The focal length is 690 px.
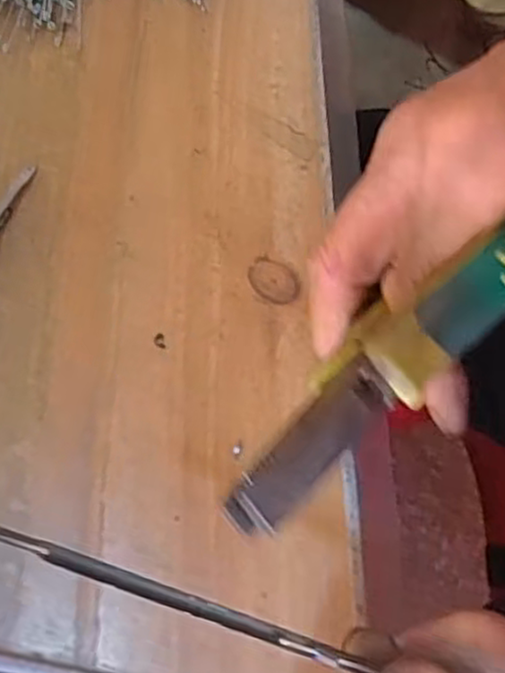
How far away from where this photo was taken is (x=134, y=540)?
24.5 cm

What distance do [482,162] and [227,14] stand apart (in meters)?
0.17

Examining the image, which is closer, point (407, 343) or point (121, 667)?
point (407, 343)

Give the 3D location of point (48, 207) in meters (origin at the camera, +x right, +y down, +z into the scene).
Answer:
(-0.083, -0.052, 0.269)

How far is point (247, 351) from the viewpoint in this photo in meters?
0.26

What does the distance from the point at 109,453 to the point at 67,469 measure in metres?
0.01

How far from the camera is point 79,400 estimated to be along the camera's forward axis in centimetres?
25.4

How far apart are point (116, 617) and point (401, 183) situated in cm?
16.2

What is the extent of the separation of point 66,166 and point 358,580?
182mm

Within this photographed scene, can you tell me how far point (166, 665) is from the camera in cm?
23.5

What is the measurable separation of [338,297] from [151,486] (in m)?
0.09

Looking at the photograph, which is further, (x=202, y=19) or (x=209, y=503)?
(x=202, y=19)

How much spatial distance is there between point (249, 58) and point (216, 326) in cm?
12.4

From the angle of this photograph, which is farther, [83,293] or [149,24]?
[149,24]

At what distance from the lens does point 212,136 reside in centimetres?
28.4

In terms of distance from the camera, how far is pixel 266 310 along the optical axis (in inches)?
10.57

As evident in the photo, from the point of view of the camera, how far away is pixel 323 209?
0.28 metres

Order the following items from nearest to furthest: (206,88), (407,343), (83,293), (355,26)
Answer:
1. (407,343)
2. (83,293)
3. (206,88)
4. (355,26)

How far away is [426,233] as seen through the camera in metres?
0.19

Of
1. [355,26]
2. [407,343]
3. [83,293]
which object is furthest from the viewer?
[355,26]

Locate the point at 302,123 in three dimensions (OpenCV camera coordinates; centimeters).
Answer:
(2.1, -9.0, 28.8)

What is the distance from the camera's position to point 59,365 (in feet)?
0.84

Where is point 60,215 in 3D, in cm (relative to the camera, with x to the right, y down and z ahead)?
(-7.7, -4.8, 26.9)
